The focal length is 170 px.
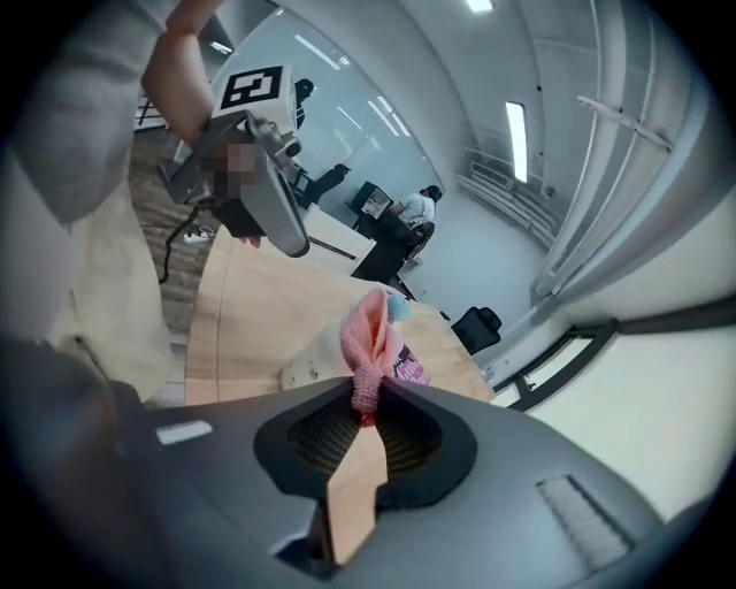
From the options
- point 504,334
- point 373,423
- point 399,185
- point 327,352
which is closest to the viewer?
point 373,423

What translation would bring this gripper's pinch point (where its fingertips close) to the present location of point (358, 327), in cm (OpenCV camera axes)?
(-0.2, -2.8, 1.2)

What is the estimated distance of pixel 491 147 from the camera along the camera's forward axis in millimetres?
2194

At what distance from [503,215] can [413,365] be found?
395.3 centimetres

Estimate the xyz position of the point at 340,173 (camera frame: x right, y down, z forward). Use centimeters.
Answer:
(-42.1, -163.4, 212.2)

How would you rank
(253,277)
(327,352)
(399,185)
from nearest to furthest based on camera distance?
1. (327,352)
2. (253,277)
3. (399,185)

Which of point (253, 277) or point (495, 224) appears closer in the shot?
point (253, 277)

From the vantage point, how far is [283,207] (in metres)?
0.123

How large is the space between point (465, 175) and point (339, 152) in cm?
277.9

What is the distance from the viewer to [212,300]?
20.5 centimetres

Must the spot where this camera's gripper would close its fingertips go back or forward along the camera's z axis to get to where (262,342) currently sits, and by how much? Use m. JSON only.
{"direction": "forward", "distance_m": 0.123}

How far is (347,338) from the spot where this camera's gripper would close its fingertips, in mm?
24

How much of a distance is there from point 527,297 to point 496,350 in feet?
3.688

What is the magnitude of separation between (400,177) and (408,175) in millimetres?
179

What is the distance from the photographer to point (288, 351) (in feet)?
0.819

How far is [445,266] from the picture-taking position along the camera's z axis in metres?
3.465

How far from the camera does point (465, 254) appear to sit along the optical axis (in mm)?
3252

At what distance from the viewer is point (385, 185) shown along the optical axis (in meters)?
2.956

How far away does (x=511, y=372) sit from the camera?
159.7cm

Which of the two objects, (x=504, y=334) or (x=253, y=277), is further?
(x=504, y=334)

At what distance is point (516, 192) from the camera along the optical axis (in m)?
2.318

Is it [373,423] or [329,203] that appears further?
[329,203]

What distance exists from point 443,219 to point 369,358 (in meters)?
4.316

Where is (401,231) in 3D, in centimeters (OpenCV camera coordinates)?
(24.5, -47.5, 134.3)

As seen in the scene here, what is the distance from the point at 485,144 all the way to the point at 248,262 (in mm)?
4001

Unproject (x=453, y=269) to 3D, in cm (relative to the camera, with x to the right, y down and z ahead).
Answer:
(167.6, -43.2, 333.5)

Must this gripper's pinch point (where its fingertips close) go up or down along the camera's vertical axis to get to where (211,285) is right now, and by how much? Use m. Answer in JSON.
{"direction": "up", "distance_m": 0.061}
